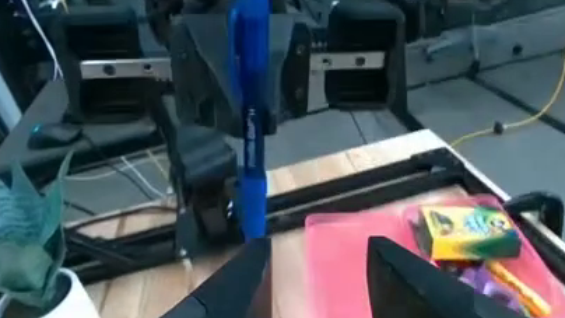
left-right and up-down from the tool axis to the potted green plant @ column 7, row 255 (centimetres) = left 27.9 and down 17.1
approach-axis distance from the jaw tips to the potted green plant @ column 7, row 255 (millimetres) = 289
